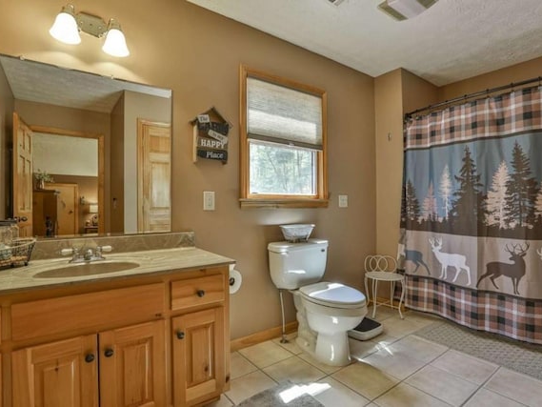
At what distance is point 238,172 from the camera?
2165mm

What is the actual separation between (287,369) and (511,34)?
9.86 ft

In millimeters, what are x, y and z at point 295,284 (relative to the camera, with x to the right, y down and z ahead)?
(183, 607, 2230)

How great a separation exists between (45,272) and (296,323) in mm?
1861

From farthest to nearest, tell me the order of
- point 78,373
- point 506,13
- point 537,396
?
point 506,13 → point 537,396 → point 78,373

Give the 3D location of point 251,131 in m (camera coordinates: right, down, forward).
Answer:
(-0.15, -0.55, 2.25)

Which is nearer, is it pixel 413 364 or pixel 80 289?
pixel 80 289

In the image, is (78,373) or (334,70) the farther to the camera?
(334,70)

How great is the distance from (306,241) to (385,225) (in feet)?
3.85

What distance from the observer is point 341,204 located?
282 cm

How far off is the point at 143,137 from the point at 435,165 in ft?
8.09

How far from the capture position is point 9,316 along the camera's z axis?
1036mm

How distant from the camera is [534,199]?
7.27 feet

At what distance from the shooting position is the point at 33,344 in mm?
1073

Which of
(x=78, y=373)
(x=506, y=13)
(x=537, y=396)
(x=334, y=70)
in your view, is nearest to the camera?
(x=78, y=373)

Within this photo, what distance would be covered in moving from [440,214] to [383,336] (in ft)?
3.90

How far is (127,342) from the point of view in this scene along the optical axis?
1.26 metres

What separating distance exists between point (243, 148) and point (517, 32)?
2296 millimetres

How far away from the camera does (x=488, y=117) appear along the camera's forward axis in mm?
2431

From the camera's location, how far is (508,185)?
233cm

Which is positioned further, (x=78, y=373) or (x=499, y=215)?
(x=499, y=215)

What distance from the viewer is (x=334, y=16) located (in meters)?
2.09

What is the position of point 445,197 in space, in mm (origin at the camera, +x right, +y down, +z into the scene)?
(1544, -51, 2673)
